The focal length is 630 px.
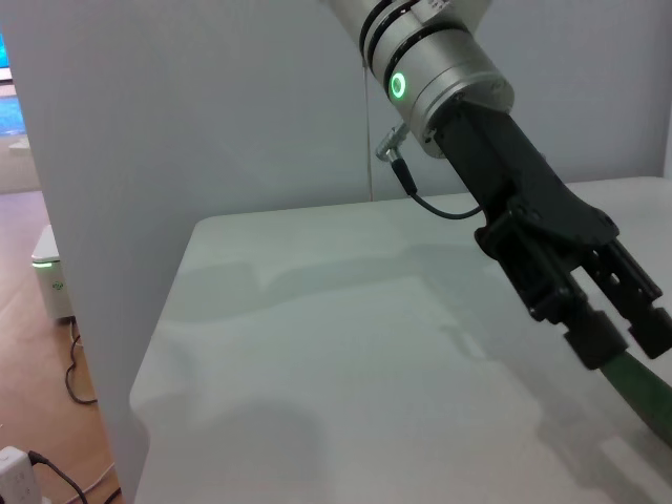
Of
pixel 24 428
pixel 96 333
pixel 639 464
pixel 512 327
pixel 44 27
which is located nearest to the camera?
pixel 639 464

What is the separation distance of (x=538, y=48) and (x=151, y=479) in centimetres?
64.2

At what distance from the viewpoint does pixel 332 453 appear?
0.372 metres

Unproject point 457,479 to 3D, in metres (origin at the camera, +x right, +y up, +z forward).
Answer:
(0.063, -0.124, 0.351)

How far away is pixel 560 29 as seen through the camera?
0.755m

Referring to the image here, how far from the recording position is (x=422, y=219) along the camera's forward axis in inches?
28.37

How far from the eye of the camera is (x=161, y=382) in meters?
0.443

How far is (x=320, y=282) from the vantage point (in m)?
0.579

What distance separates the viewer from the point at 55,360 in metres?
2.022

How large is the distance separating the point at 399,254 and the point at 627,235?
0.238 m

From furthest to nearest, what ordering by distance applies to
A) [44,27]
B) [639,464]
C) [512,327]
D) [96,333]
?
[96,333]
[44,27]
[512,327]
[639,464]

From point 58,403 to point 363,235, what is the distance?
1.476 meters

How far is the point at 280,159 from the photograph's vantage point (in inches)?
30.10

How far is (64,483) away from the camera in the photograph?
153.0cm

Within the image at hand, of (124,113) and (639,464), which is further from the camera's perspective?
(124,113)

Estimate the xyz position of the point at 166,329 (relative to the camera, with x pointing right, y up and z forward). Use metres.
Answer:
(-0.141, -0.060, 0.510)

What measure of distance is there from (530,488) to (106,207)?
590 millimetres

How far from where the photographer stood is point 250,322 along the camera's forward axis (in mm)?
516

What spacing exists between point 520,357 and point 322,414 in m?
0.152

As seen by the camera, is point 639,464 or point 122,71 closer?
point 639,464

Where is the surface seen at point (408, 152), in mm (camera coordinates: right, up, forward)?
(82, 125, 790)

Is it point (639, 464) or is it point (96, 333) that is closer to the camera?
point (639, 464)

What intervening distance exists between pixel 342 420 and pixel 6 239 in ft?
9.830
